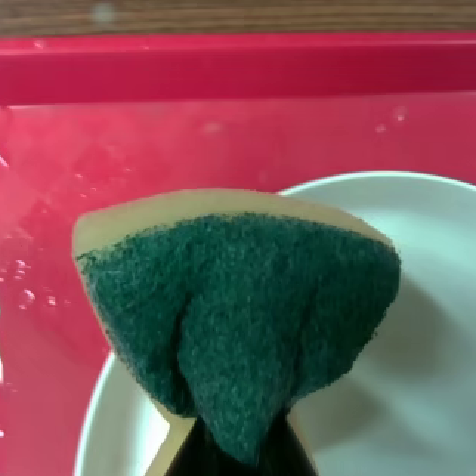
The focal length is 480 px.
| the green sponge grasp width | 4.0 cm |
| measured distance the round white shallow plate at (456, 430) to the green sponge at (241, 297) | 11.6 cm |
